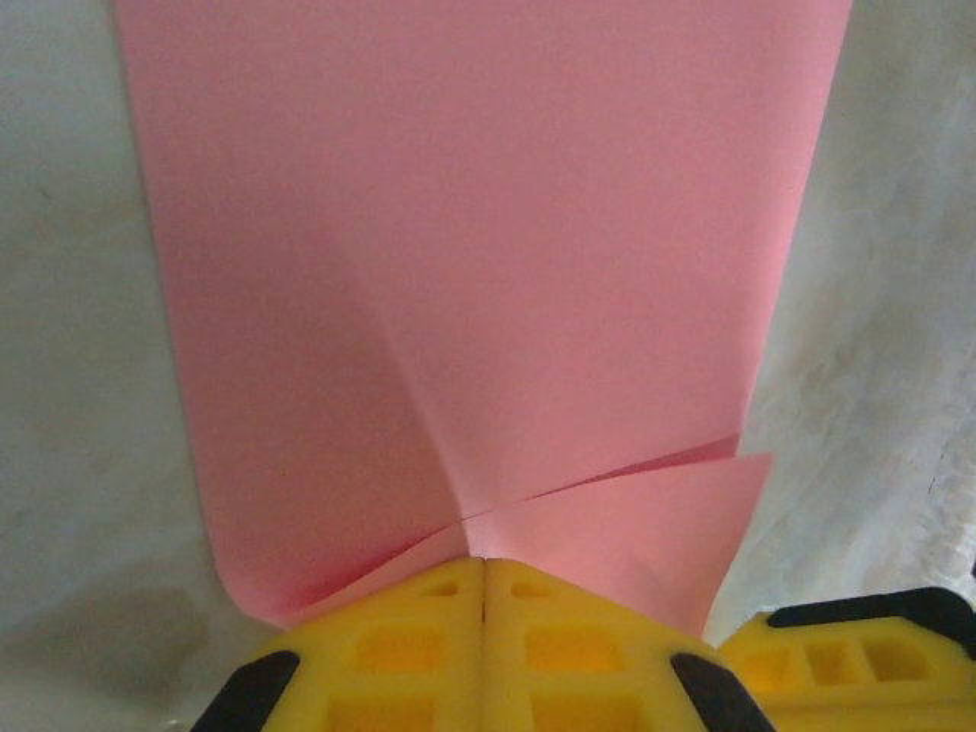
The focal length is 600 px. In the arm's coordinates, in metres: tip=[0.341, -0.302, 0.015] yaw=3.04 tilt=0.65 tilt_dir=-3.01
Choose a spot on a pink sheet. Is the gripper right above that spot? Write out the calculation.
Pink sheet: at (473, 240)
Spot straight below the gripper: (477, 585)
Offset right in the picture ≈ -0.001 m
Offset up in the picture ≈ 0.054 m
Picture right, in the arm's axes = (cos(yaw), sin(yaw)) = (cos(3.04), sin(3.04)) = (-0.995, 0.101)
Picture up, in the arm's axes = (-sin(yaw), cos(yaw)) = (-0.101, -0.995)
Move = offset right * picture right + offset up * picture up = -0.001 * (-0.995, 0.101) + 0.054 * (-0.101, -0.995) = (-0.004, -0.054) m
Target = tip + move = (0.341, -0.302) + (-0.004, -0.054) = (0.337, -0.356) m
Distance to move = sqrt((-0.004)^2 + (-0.054)^2) = 0.054 m
Lined up (within 0.02 m)? 0.054 >= 0.02, so no
